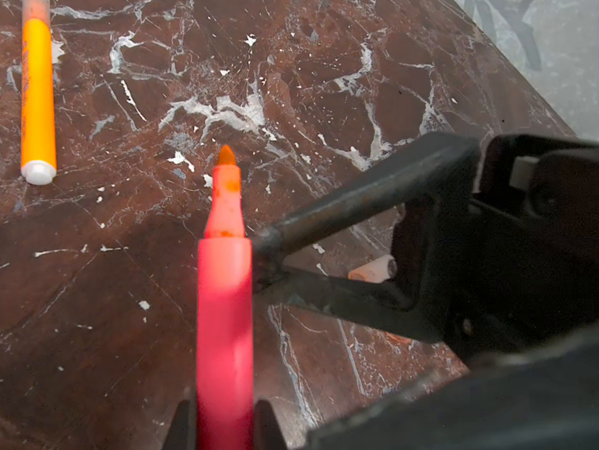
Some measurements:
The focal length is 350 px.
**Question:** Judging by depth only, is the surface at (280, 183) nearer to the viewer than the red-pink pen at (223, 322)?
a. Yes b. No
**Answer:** b

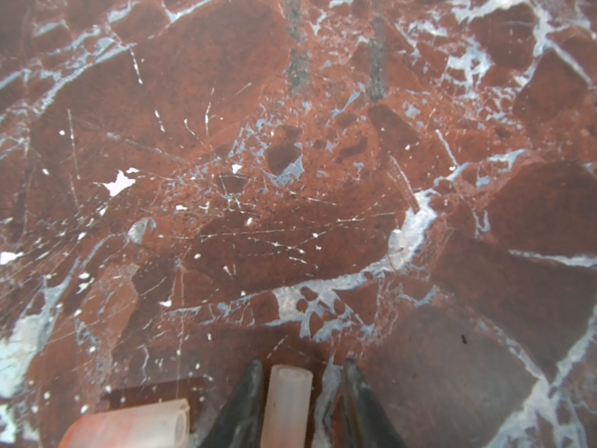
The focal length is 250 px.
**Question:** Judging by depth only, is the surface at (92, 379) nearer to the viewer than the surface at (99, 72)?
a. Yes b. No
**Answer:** a

